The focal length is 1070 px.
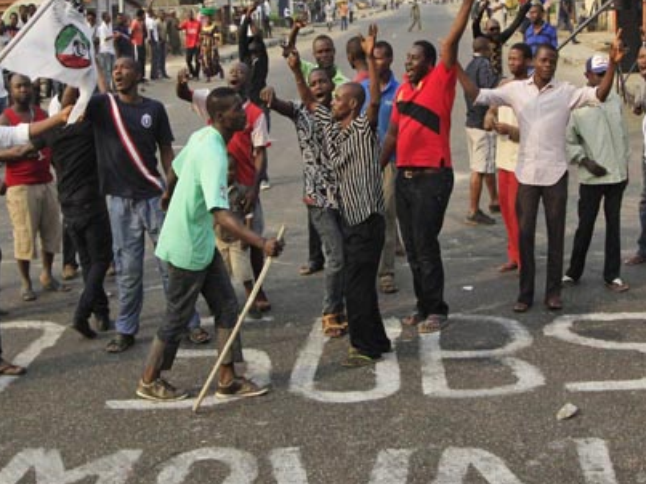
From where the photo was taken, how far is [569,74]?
85.2 ft

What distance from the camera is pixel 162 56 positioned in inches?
1114

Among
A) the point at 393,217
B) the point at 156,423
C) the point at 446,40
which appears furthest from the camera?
the point at 393,217

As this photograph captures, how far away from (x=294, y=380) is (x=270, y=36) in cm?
4992

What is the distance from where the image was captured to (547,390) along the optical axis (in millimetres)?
6028

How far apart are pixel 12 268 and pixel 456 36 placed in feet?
15.9

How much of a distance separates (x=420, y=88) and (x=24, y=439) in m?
3.28

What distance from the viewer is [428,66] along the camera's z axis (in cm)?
703

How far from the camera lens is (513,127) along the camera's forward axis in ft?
25.0

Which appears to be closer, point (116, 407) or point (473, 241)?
point (116, 407)

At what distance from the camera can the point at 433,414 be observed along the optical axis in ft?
18.9

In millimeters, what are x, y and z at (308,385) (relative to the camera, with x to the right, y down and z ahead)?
(-82, 830, 6308)

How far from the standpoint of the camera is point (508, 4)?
47.8 metres

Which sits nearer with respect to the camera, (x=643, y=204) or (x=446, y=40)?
(x=446, y=40)

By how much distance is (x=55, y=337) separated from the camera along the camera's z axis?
7.48 m

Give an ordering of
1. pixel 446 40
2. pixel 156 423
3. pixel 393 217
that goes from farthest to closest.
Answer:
pixel 393 217, pixel 446 40, pixel 156 423

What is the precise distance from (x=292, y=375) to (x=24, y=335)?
217 cm

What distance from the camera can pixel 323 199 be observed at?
6.72 metres

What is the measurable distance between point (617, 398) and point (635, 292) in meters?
2.17

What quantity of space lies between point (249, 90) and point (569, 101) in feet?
7.63

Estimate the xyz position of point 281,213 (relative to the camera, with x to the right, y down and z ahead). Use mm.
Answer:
(-435, -298, 11276)

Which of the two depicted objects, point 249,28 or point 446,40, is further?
point 249,28

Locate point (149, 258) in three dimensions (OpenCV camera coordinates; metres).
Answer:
(-1.56, 0.15, 9.75)
